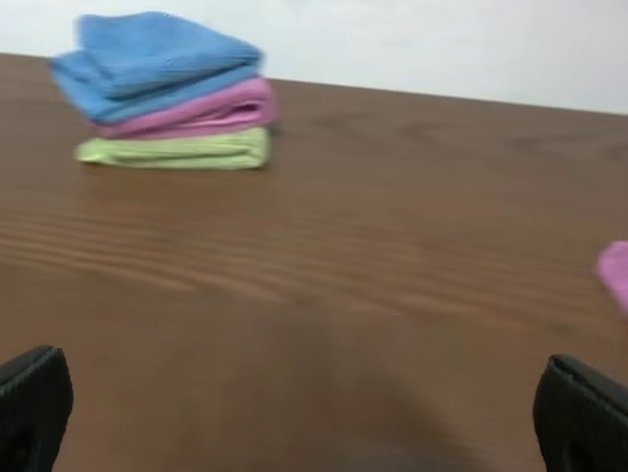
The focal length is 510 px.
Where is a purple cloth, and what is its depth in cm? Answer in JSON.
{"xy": [238, 108], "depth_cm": 45.2}
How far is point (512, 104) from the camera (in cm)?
59.5
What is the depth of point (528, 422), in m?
0.259
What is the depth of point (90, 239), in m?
0.356
